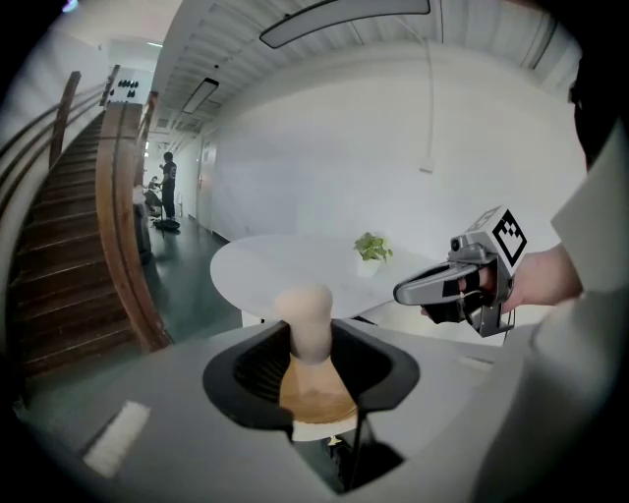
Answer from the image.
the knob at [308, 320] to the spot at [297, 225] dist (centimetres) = 133.7
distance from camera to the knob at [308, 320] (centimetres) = 9.2
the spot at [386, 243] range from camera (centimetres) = 40.6
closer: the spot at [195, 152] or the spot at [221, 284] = spot at [221, 284]
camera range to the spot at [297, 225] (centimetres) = 139.6
